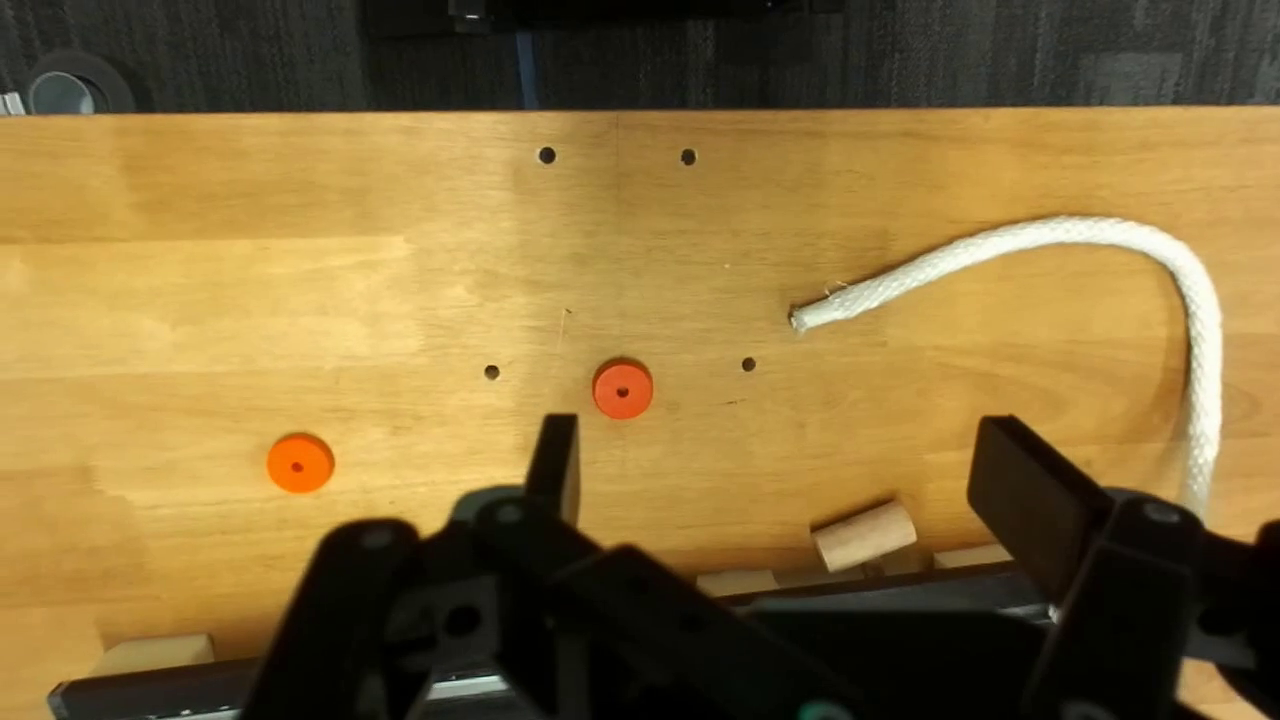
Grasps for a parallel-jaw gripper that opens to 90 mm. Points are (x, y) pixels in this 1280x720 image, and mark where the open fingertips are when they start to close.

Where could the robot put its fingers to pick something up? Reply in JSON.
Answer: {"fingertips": [[810, 559], [912, 506]]}

